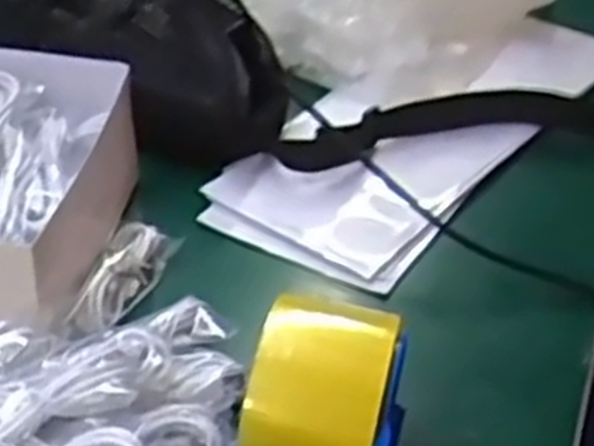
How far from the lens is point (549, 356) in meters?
0.584

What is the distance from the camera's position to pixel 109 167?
0.632m

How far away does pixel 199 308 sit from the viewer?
0.545 meters

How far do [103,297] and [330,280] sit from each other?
0.478 ft

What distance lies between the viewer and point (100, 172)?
24.71 inches

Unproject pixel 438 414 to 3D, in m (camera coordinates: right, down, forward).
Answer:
(0.074, 0.102, 0.533)

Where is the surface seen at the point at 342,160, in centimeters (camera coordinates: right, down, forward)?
(3.0, -4.2, 67.8)

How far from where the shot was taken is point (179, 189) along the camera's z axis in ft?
2.248

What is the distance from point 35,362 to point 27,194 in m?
0.148

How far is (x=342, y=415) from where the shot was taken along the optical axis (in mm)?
422

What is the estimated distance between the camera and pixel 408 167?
2.357 feet

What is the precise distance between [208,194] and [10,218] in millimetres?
149

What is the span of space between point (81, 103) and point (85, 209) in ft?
0.237

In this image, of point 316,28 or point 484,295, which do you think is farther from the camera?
point 316,28

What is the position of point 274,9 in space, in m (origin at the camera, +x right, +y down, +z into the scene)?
(-0.019, -0.172, 0.801)

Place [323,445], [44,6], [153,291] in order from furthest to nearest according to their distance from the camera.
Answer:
[44,6] > [153,291] > [323,445]

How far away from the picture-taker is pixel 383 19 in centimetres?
79.7

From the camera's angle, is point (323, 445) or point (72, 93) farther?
point (72, 93)

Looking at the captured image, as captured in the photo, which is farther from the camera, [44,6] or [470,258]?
[44,6]

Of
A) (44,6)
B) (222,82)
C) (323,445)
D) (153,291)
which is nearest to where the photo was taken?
(323,445)

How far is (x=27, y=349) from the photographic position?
46.9cm

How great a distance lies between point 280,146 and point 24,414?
0.287 meters

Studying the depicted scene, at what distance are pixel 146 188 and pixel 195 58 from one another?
0.101 metres
